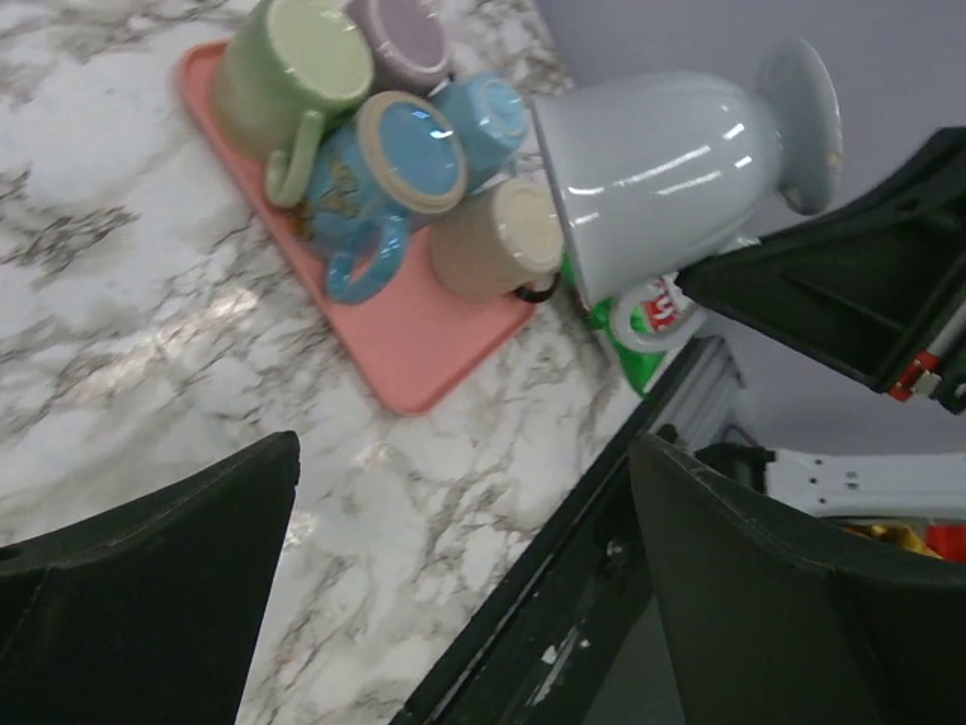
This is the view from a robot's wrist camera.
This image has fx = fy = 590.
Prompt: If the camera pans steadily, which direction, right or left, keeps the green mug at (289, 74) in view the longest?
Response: left

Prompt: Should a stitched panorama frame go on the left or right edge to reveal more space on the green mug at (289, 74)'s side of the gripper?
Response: left

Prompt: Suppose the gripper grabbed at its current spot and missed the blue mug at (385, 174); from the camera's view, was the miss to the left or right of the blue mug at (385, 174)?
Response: right

